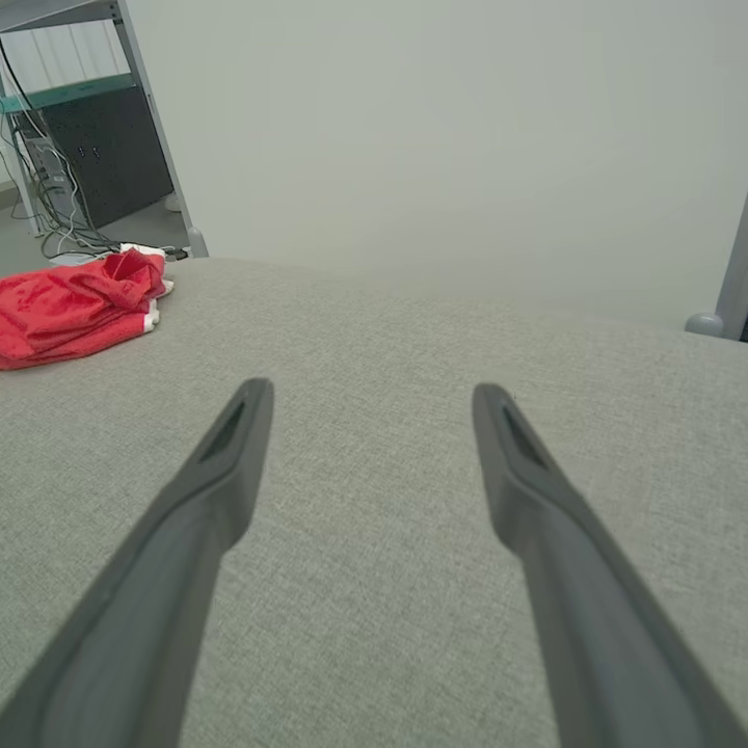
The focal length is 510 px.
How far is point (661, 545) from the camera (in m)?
0.209
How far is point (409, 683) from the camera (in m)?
0.178
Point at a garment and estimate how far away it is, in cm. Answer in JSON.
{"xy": [54, 305], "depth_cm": 40.6}
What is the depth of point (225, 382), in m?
0.351
